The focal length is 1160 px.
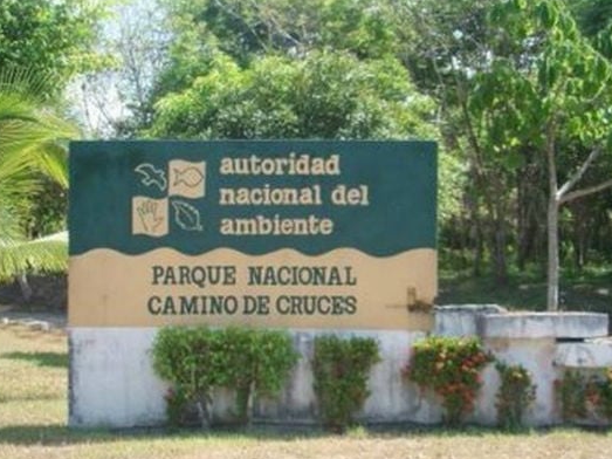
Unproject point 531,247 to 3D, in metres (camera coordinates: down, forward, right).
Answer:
(0.47, 29.87, 5.83)

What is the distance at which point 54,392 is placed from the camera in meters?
12.8

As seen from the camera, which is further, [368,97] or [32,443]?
[368,97]

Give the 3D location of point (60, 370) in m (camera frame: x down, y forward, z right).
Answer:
(1.87, 15.29, -3.26)

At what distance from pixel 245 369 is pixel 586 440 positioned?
2.74 meters

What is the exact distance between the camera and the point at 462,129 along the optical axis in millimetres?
23418

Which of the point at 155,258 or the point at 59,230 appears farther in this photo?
the point at 59,230

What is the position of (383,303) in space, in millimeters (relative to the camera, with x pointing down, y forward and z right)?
(620, 9637, 644)

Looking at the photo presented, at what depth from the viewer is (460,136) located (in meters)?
23.6

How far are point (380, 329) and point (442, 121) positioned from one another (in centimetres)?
1432

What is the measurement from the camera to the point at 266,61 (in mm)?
15092

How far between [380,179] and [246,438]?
7.98 feet

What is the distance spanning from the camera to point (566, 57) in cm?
1218

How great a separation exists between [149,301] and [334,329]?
156 centimetres

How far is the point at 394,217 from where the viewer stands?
9701 mm

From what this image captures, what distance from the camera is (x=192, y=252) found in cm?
968

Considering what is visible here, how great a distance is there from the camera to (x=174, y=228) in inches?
381

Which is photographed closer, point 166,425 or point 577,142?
point 166,425

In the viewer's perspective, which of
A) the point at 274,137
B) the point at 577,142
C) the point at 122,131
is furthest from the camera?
the point at 122,131

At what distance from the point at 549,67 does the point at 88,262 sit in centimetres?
558

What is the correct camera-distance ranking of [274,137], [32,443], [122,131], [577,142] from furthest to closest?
[122,131] > [577,142] > [274,137] > [32,443]

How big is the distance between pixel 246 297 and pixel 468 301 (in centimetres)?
1553

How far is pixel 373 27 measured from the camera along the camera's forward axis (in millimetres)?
21670
